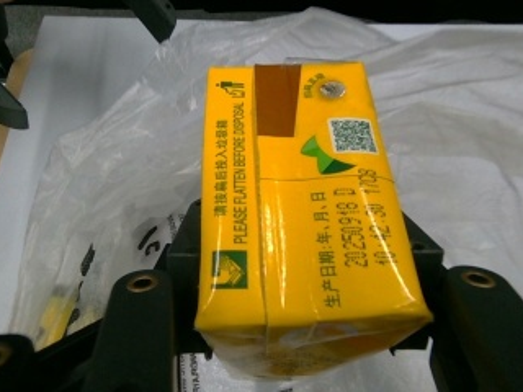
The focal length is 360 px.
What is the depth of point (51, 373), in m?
0.062
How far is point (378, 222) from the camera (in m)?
0.072
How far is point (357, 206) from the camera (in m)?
0.074
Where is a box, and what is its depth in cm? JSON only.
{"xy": [311, 298], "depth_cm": 6.5}
